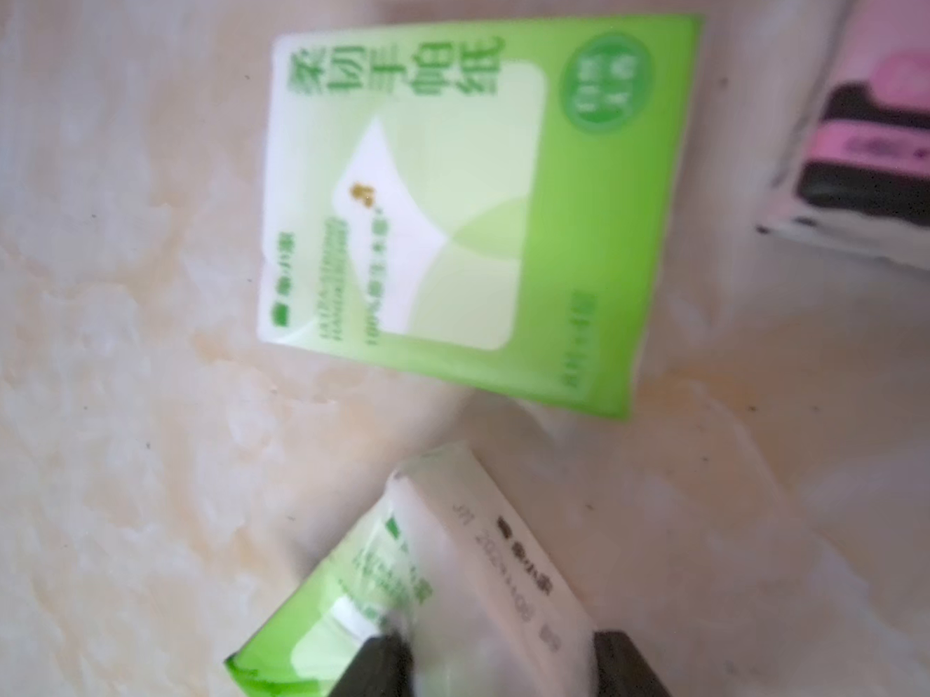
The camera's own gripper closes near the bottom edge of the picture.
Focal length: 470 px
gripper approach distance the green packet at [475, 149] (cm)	1.8
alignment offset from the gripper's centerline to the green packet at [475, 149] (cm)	left: 0.3, up: 8.8
